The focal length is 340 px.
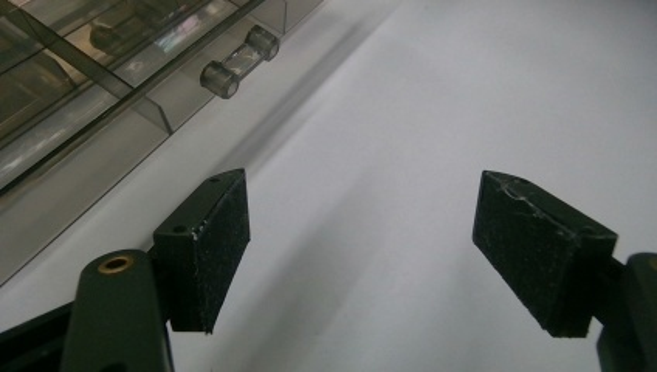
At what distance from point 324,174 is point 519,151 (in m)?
0.11

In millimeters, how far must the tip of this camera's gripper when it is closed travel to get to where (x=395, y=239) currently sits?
50

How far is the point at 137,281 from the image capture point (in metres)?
0.06

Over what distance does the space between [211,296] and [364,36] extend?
186 millimetres

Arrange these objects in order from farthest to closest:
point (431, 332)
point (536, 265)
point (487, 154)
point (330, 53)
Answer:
point (330, 53)
point (487, 154)
point (431, 332)
point (536, 265)

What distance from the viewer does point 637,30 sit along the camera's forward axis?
0.24 meters

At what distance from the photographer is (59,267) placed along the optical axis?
0.442 feet

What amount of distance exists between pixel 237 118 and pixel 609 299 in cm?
15.9

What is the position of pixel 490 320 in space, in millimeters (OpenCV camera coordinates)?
(67, 56, 139)

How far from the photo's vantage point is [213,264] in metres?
0.07

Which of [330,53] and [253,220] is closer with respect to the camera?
[253,220]

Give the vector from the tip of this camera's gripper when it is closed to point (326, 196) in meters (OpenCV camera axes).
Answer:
(-0.011, 0.003, 0.047)

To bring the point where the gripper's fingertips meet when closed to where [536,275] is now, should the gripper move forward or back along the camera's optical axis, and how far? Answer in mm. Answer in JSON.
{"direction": "back", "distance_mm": 36}

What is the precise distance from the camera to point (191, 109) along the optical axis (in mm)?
131

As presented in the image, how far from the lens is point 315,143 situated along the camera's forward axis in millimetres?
171

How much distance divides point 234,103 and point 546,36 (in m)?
0.21

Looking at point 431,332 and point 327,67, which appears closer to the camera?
point 431,332

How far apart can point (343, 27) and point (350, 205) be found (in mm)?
122

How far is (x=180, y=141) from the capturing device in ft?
0.54

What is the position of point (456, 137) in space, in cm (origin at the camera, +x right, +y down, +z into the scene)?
(6.9, -2.6, 18.1)

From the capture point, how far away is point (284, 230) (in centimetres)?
14.9

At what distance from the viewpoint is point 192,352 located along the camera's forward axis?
12.4cm

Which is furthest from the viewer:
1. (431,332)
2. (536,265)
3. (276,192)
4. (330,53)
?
(330,53)

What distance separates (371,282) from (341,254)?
0.02 m

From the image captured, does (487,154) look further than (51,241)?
Yes

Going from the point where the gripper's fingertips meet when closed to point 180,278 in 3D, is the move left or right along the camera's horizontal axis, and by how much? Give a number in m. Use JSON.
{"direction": "left", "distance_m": 0.040}

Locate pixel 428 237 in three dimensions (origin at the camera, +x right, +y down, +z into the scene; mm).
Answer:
(46, 24, 154)
